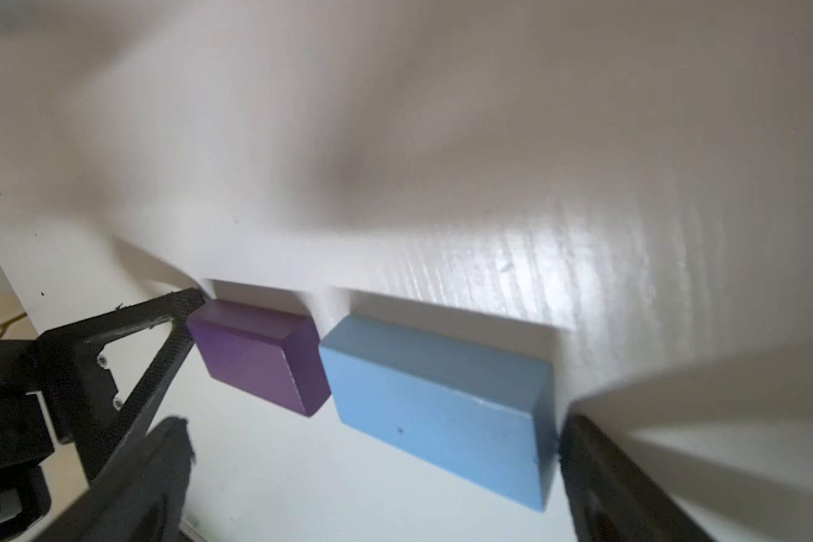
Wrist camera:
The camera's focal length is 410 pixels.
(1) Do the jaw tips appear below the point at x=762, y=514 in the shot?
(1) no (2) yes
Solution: 1
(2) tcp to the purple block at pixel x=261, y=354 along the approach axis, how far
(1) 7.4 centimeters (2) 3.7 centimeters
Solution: 2
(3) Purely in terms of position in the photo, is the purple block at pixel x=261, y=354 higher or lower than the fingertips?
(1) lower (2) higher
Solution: 2
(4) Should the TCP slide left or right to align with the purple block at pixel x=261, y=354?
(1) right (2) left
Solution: 2
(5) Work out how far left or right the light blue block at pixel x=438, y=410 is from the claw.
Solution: 1.6 centimeters to the right
